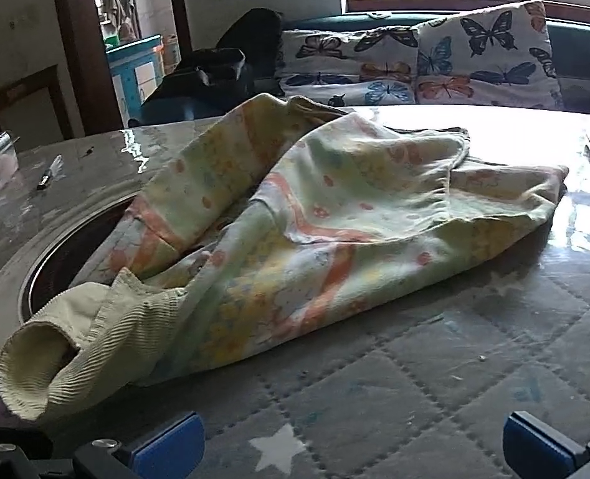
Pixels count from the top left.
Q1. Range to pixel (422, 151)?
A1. 373 millimeters

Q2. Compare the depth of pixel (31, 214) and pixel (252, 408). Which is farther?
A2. pixel (31, 214)

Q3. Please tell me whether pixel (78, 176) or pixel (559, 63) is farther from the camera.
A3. pixel (559, 63)

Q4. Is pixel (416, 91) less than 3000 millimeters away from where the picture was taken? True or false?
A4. true

